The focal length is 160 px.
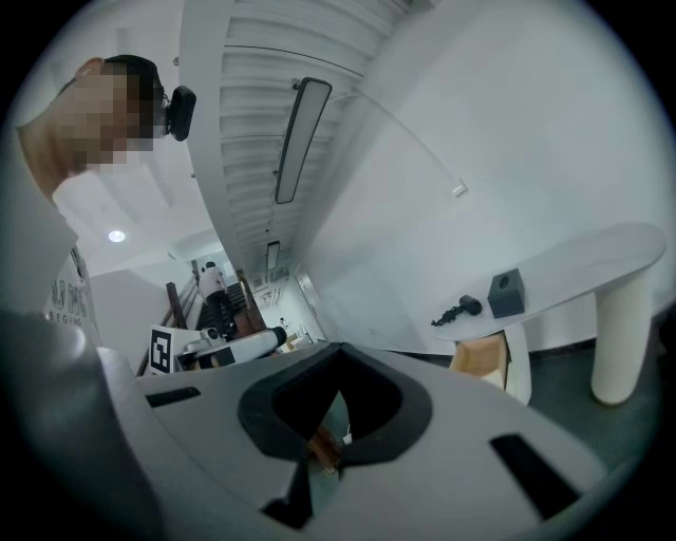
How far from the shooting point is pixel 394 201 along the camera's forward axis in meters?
1.203

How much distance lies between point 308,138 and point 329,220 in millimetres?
1108

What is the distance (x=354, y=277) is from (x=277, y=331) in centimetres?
187.0

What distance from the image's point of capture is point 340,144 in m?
1.391

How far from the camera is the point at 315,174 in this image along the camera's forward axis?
188.2 centimetres

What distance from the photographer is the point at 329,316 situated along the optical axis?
332.1 centimetres

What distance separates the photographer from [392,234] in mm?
1339

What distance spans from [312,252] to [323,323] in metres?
1.982

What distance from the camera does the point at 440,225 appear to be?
3.192ft

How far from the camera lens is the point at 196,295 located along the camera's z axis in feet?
11.732

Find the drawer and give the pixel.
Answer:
(491,359)

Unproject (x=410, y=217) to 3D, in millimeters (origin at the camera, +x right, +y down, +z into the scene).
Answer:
(554, -389, 1145)

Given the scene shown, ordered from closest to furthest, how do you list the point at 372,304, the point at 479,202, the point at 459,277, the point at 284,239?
the point at 479,202
the point at 459,277
the point at 372,304
the point at 284,239

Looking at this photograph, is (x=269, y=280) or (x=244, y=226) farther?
(x=269, y=280)

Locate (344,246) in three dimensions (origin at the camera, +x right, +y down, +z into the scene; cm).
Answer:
(7.6, -25.9, 198.6)

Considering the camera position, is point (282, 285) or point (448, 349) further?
point (282, 285)

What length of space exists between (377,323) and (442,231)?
1.437 metres

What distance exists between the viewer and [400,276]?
4.671 feet
